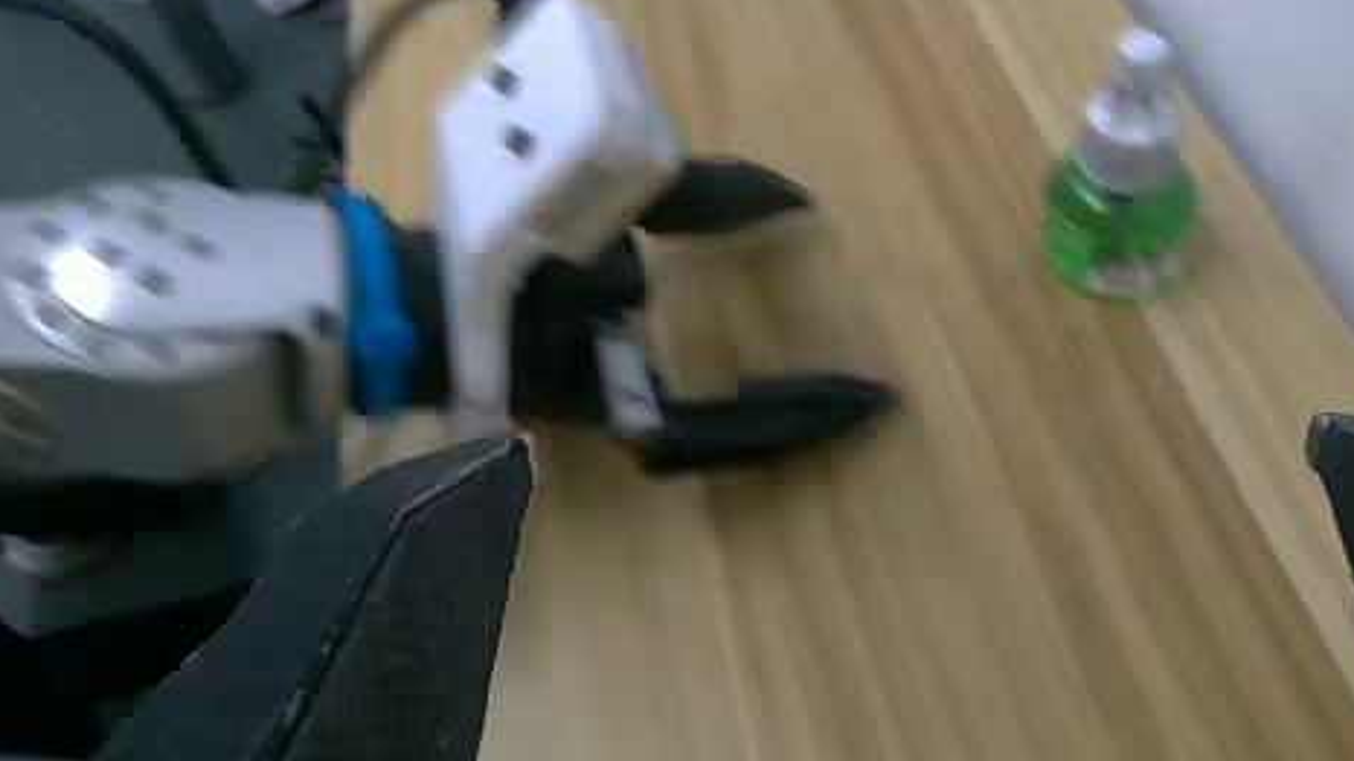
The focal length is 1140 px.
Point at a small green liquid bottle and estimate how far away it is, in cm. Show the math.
Position in the image: (1117, 201)
Edges: (1067, 159), (1186, 169)
Apparent size = sqrt((1186 - 1067)**2 + (169 - 159)**2) = 119 px
Real size ~ 3.3 cm
Distance from the camera = focal length * real size / apparent size = 1140 * 3.3 / 119 = 31.6 cm
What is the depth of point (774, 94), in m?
0.41
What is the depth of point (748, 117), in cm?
39.8
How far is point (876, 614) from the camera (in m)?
0.28
